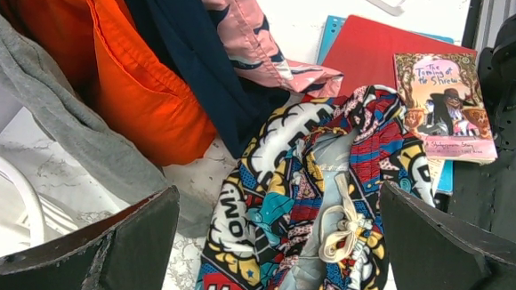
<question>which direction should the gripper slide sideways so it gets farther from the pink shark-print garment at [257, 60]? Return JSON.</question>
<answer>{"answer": "right"}</answer>
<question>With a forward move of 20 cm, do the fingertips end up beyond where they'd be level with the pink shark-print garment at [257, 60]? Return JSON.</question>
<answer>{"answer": false}</answer>
